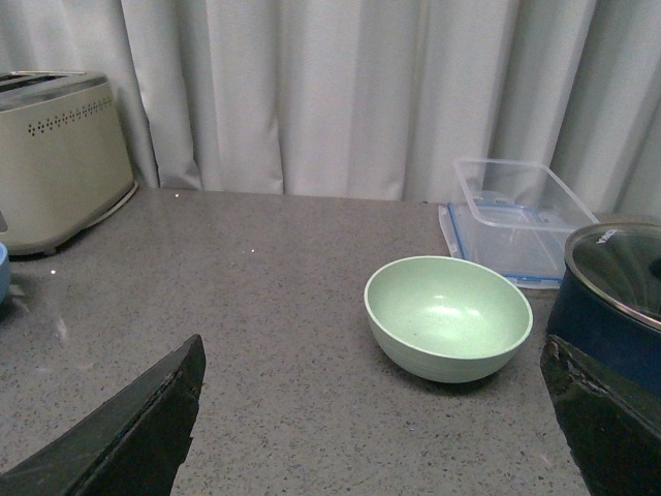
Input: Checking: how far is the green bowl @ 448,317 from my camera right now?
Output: The depth is 39.7 cm.
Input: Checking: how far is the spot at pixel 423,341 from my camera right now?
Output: The depth is 37.6 cm.
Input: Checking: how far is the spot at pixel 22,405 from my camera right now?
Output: The depth is 32.3 cm.
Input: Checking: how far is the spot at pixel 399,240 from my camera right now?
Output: The depth is 55.2 cm.
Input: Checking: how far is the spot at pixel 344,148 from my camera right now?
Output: The depth is 63.0 cm.
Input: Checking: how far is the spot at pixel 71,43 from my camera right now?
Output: The depth is 60.4 cm.
